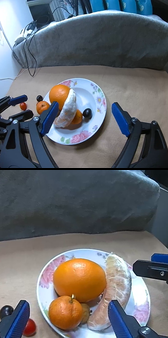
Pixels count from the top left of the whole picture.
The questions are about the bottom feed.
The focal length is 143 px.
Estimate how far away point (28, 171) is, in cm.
20.7
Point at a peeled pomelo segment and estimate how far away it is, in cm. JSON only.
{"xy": [116, 287], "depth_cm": 18.1}
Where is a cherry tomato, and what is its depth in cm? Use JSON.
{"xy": [30, 327], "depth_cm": 16.2}
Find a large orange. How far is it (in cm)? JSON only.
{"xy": [79, 279], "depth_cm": 18.1}
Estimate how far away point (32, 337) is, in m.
0.167
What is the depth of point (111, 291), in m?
0.184
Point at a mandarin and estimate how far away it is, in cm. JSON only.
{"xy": [65, 312], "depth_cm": 14.9}
